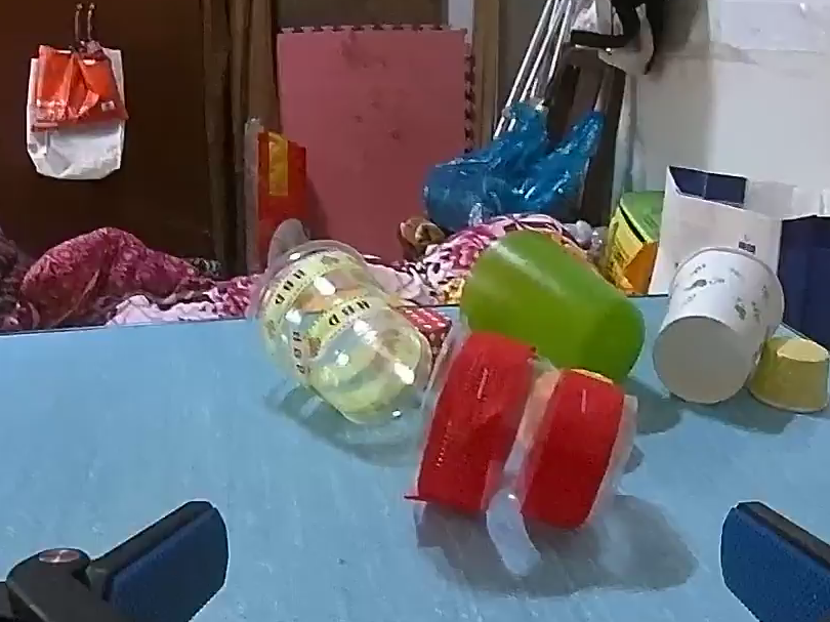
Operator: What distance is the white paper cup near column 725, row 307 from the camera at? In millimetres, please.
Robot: 370 millimetres
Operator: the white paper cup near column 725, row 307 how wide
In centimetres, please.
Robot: 5.4 centimetres
